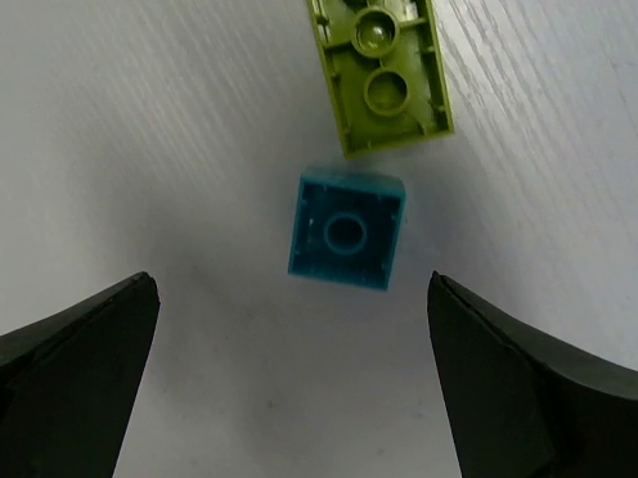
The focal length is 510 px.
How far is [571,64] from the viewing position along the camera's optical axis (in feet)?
0.496

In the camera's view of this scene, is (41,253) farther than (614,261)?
Yes

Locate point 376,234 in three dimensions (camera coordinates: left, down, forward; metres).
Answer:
(-0.017, -0.001, 0.153)

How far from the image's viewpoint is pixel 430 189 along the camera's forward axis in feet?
0.552

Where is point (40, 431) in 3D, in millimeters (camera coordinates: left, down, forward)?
(48, 33, 86)

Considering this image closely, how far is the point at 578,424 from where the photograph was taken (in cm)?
6.7

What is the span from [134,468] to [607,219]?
0.703 feet

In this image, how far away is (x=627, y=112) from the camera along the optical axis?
0.154 metres

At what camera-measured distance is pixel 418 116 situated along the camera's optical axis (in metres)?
0.143

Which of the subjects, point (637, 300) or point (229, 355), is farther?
point (229, 355)

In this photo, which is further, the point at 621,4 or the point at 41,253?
the point at 41,253

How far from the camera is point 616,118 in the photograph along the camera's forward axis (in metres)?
0.155

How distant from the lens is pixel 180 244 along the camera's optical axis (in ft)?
0.605

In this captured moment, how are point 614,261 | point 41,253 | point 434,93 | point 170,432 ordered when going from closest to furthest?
point 434,93, point 614,261, point 41,253, point 170,432

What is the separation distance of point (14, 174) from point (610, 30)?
0.205 meters

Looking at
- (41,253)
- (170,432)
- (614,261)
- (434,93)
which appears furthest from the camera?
(170,432)

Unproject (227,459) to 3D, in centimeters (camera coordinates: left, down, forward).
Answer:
(3.9, 9.4, 21.5)

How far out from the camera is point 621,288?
0.172 meters

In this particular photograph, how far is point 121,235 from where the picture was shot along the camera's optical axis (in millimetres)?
186

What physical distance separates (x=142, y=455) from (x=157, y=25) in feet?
0.576

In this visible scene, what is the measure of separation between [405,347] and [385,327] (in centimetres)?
1.1

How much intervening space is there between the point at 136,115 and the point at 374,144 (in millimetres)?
84

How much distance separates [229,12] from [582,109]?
114 millimetres
